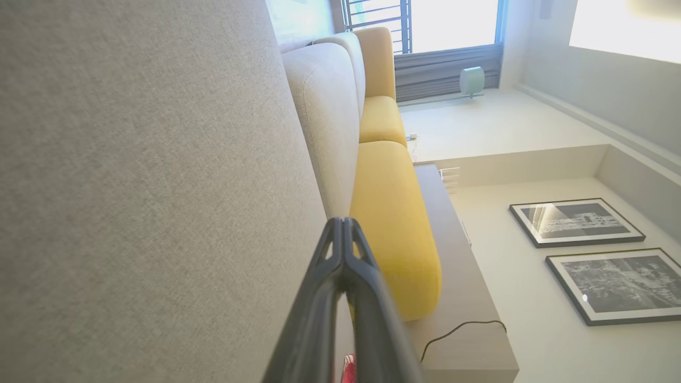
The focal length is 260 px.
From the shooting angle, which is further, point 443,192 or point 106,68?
point 443,192

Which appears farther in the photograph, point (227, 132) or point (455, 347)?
point (455, 347)

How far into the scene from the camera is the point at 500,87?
342.1 centimetres

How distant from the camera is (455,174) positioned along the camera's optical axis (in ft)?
6.94

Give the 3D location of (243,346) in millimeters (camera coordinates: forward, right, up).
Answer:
(220, -83, -123)

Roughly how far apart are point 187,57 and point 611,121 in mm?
3122

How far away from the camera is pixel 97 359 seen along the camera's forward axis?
4.62 inches

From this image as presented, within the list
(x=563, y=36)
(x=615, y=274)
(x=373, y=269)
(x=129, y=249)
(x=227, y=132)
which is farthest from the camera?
(x=563, y=36)

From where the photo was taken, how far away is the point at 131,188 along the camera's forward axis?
13.6 centimetres

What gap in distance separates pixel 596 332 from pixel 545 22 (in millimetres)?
3342

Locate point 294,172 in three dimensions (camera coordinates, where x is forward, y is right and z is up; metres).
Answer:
(0.358, -0.063, 0.043)

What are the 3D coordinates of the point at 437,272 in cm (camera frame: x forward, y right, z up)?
(88.3, 33.1, -23.7)

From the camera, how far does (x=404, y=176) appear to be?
133.1cm

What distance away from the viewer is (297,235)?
34.4 cm

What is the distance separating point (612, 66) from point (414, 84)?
2001 mm

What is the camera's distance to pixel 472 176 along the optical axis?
6.957ft

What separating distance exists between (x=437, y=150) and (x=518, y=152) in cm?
60.9

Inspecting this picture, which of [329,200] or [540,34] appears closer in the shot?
[329,200]

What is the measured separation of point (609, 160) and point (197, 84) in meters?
2.74

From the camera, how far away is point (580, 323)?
44.50 inches

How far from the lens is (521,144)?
2.08 metres

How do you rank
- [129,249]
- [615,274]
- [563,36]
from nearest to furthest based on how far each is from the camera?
[129,249] < [615,274] < [563,36]

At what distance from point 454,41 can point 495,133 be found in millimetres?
1812
